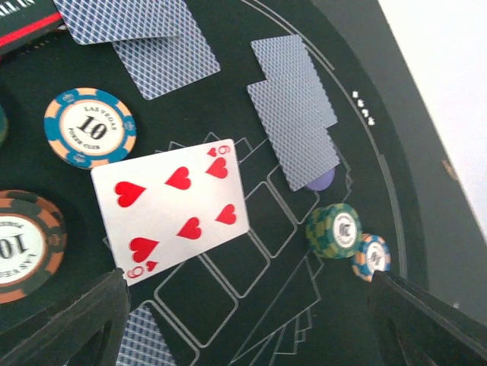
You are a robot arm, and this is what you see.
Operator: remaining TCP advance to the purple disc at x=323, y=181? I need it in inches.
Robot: The approach depth from the fingertips to the purple disc at x=323, y=181 is about 5.8 inches.
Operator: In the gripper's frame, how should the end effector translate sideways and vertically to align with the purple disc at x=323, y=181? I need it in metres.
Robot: To center the purple disc at x=323, y=181 on the tool axis, the gripper moves 0.062 metres to the right and 0.032 metres down.
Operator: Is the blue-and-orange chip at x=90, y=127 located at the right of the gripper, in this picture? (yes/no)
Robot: no
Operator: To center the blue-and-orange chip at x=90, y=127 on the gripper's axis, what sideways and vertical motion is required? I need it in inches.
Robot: To center the blue-and-orange chip at x=90, y=127 on the tool axis, the gripper moves 3.0 inches to the left and 1.3 inches up.
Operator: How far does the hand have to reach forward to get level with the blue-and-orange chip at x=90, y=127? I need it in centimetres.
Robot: Only counting the approach direction, the blue-and-orange chip at x=90, y=127 is forward of the fingertip plane by 6.6 centimetres.
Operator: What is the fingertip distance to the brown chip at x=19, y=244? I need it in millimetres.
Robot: Measured at the fingertips, my distance to the brown chip at x=19, y=244 is 93 millimetres.
